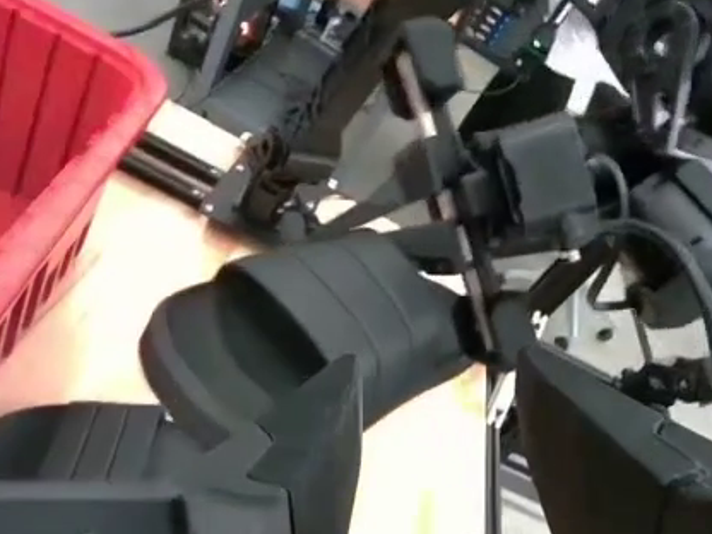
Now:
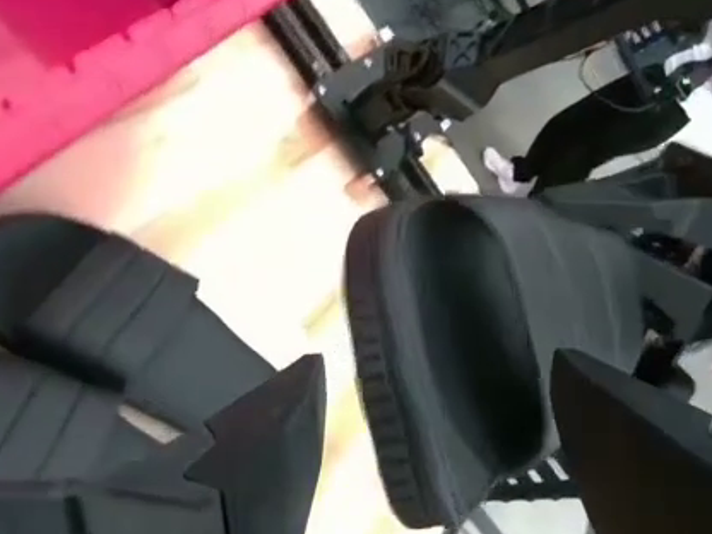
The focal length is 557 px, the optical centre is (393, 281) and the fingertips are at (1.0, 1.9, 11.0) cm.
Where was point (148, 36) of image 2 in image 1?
[15, 242]
